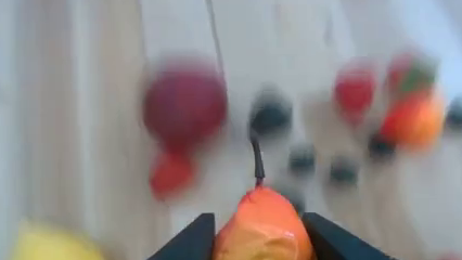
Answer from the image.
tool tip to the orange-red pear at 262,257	2.6 centimetres
